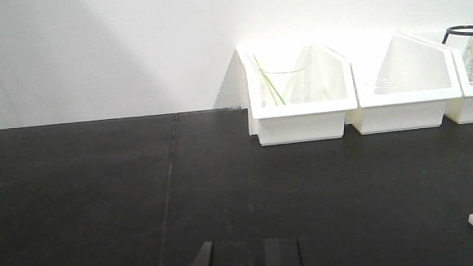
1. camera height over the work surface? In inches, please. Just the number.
10.2
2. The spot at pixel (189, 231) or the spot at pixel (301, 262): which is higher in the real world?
spot at pixel (301, 262)
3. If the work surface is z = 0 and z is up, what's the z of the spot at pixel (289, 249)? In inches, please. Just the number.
7.5
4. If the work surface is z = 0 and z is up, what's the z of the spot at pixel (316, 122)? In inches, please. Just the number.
1.3
